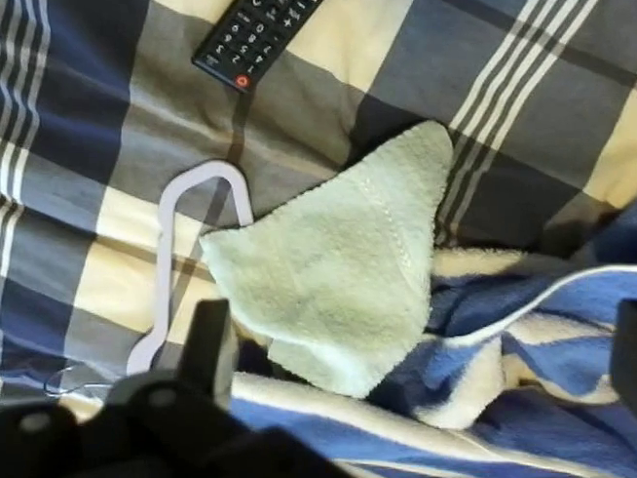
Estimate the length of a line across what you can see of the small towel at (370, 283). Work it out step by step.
Physical span ≈ 13.8 cm
Edges: (320, 185), (407, 353)
Span in pixels = √((407 - 320)² + (353 - 185)²) = 189 px
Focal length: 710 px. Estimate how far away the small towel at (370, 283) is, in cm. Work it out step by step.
Depth = focal length × physical span / span in pixels = 710 × 13.8 / 189 = 51.8 cm
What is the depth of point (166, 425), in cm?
10.8
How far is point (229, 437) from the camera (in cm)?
10.0
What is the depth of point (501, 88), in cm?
45.2
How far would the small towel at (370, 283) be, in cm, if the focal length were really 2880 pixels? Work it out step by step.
Depth = focal length × physical span / span in pixels = 2880 × 13.8 / 189 = 210.3 cm
